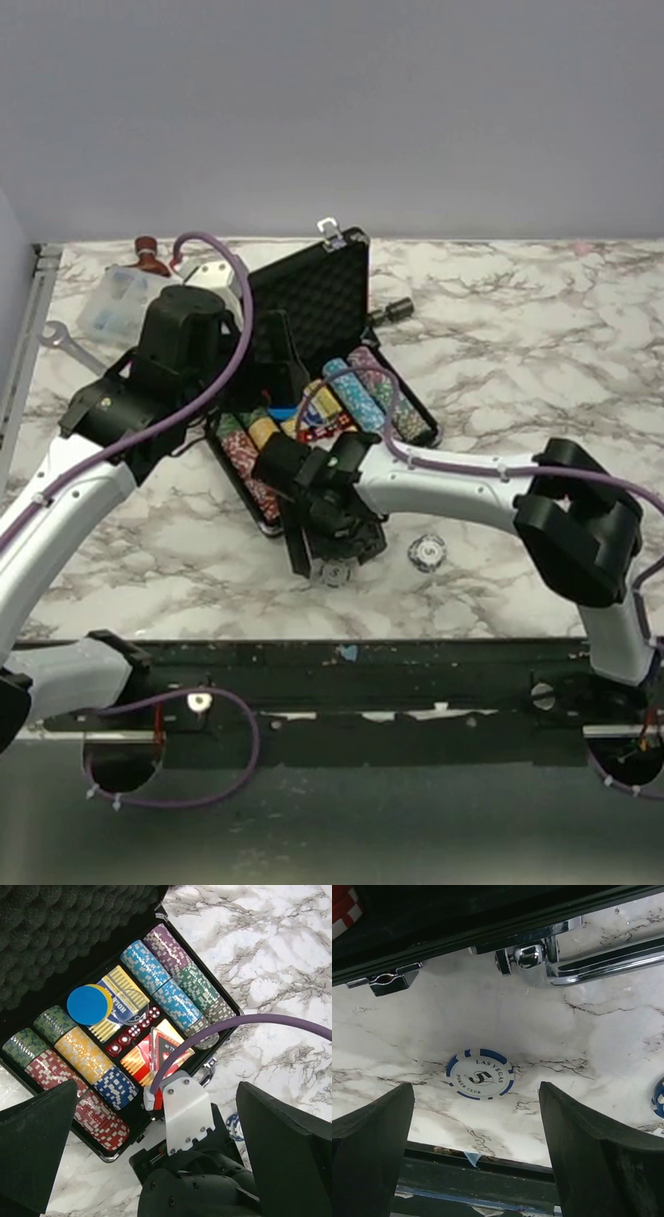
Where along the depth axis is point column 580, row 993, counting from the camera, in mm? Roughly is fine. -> Estimated at 127 mm.
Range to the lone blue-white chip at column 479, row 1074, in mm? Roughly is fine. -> Maybe 159 mm.
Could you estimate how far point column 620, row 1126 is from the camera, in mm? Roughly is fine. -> The depth is 87 mm.
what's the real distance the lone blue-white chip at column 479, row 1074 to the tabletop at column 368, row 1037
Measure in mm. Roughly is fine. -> Somewhere around 65 mm.
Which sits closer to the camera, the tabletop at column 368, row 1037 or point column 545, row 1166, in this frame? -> The tabletop at column 368, row 1037 is closer.
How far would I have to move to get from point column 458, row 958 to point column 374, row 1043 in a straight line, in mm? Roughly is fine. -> Around 70 mm, point to point.
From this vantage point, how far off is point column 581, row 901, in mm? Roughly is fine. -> I'd say 70 mm.
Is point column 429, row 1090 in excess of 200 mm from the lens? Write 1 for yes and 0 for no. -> 0
